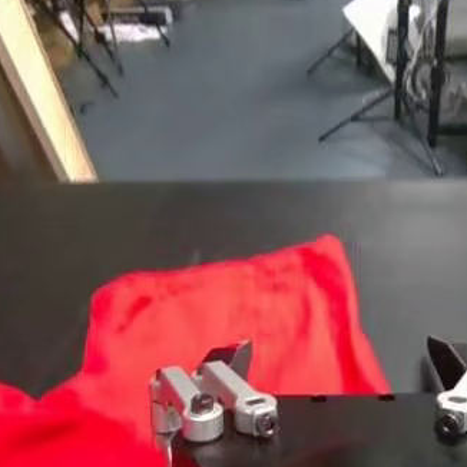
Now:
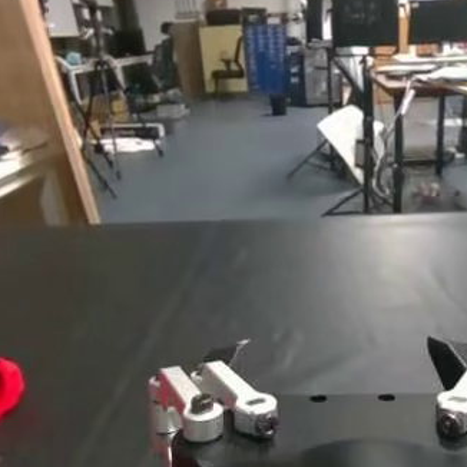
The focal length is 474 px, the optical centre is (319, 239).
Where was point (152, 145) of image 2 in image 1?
[157, 33]
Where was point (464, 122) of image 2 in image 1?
out of view
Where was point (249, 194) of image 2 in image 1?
[264, 93]
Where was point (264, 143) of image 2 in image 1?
[282, 32]
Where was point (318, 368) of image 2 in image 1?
out of view
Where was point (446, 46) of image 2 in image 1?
out of view
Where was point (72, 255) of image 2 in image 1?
out of view
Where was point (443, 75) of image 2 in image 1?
out of view
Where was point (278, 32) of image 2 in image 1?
out of view
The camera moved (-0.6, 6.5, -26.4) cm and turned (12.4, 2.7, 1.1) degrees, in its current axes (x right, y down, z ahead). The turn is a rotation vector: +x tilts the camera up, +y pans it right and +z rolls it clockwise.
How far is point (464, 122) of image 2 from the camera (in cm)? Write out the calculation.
Match in image 1: out of view, so can't triangulate
Depth by eye ≈ 375.2 cm
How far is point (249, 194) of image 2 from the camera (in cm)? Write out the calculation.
Match in image 1: (264, 93)
Lens distortion: small
Without the rotation = (264, 93) rotated by (-12.4, -2.7, -1.1) degrees = (242, 201)
Parallax in x = 242 − 249 = -7 px, too small to triangulate
Depth by eye ≈ 316.5 cm
